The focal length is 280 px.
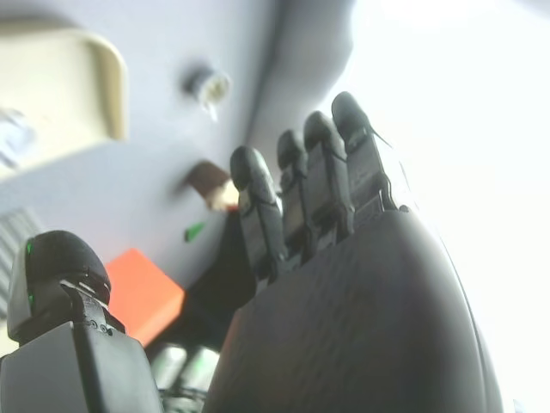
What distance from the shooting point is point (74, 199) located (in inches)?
10.08

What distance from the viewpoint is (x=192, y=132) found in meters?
0.340

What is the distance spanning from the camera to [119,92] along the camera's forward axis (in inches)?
8.15

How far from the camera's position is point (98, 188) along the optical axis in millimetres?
274

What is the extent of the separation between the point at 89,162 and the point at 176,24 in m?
0.137

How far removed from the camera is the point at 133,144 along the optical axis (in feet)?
0.908

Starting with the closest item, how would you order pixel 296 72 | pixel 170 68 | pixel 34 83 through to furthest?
pixel 34 83, pixel 170 68, pixel 296 72

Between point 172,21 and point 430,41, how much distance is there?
0.801 ft

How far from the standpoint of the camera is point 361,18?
0.952 feet

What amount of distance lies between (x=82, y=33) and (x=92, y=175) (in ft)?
0.415

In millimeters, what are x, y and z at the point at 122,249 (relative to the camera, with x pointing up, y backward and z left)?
(-40, -389, 236)

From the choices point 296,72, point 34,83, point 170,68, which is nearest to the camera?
point 34,83

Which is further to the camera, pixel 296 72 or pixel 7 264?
pixel 296 72

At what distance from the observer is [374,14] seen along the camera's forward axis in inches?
11.11

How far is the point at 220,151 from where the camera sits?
1.396 feet

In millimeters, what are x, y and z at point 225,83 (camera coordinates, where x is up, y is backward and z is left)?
(145, -300, 73)

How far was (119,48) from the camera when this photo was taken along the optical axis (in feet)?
0.660

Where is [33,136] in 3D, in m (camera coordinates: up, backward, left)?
(0.056, -0.186, 0.175)

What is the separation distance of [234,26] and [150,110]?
4.61 inches

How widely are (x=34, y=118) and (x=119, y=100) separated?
0.054m

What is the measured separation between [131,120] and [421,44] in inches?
11.58

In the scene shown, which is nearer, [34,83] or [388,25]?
[34,83]

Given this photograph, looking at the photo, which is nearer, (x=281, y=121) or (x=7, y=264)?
(x=7, y=264)
